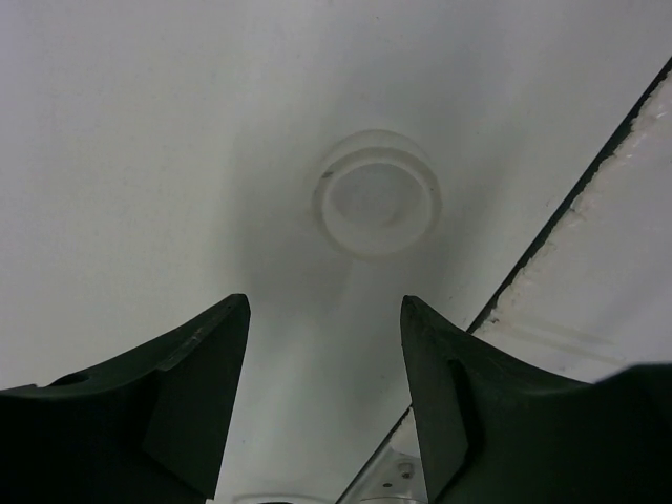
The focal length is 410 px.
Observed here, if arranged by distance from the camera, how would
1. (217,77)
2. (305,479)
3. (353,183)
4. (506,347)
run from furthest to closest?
(305,479) > (506,347) > (353,183) > (217,77)

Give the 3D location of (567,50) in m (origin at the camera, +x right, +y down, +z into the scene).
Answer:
(0.078, -0.070, 0.138)

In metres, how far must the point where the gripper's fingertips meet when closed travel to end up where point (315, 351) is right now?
0.086

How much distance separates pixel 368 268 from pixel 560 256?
0.282 feet

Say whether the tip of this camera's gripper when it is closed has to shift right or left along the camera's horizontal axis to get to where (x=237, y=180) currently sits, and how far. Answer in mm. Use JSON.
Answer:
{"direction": "left", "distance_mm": 36}

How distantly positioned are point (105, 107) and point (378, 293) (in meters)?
0.140

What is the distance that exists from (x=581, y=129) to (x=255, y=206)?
132 mm

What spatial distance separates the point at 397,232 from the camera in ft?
0.593

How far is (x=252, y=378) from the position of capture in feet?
0.798

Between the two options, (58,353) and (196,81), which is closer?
(196,81)

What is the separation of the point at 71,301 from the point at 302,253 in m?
0.130

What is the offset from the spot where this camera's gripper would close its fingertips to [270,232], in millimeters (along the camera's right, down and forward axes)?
(-25, -28, 35)

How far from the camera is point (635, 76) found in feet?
0.463

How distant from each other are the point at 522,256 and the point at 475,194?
0.135 ft

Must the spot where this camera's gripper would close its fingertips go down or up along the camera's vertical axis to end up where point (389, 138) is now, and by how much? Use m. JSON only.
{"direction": "up", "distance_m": 0.062}

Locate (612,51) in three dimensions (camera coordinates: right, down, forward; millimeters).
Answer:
(93, -70, 137)

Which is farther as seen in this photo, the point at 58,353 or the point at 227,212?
the point at 58,353

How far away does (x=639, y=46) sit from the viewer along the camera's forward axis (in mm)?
136

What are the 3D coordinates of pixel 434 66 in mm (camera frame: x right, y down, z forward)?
(33, -67, 143)

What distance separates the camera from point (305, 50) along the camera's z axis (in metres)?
0.142

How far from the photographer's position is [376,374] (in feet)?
0.775

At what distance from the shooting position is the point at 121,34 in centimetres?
14.1

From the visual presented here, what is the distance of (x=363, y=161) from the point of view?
163mm

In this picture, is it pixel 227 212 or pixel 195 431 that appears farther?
pixel 227 212

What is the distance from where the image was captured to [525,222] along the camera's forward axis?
0.577 ft

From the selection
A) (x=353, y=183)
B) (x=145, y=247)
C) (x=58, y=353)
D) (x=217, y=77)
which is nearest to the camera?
(x=217, y=77)

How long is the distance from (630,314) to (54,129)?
271mm
